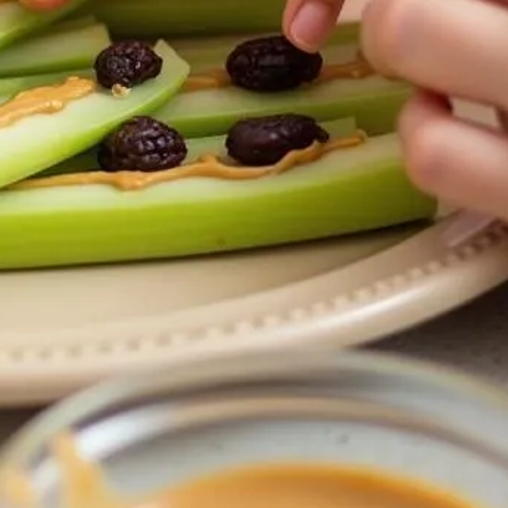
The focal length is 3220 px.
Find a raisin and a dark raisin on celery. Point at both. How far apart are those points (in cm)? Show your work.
Raisin: at (271, 65), depth ≈ 68.8 cm
Dark raisin on celery: at (271, 137), depth ≈ 66.4 cm
Difference across the image ≈ 1.4 cm
Depth difference = 68.8 - 66.4 = 2.4 cm
Total distance = √(difference across the image² + depth difference²) = √(1.4² + 2.4²) = 2.8 cm
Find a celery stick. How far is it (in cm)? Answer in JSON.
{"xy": [69, 227], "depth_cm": 65.5}
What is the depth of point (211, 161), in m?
0.666
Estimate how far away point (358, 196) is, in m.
0.654
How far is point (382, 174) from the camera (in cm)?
65.5
